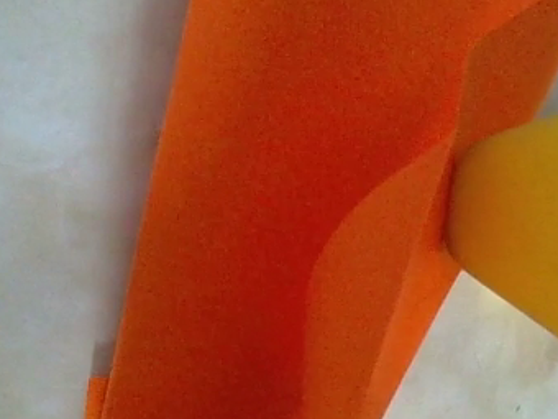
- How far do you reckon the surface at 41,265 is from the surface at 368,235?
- 4.4 centimeters
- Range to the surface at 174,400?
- 8.7 centimeters
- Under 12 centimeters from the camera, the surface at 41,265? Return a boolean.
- True
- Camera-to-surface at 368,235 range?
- 9.2 centimeters
